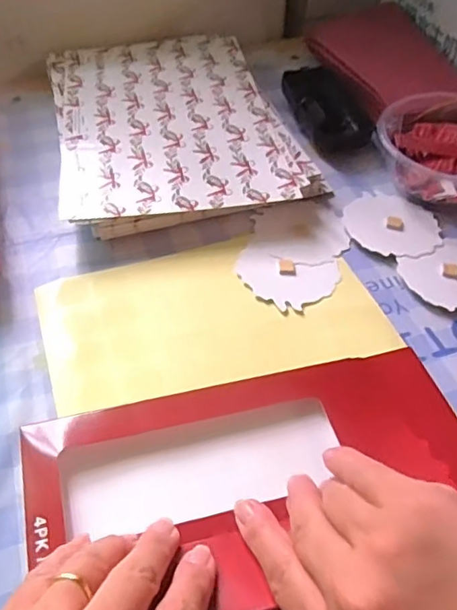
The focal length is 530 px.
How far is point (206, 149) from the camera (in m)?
0.457
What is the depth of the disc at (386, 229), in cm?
39.6
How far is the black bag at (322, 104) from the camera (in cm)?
48.1
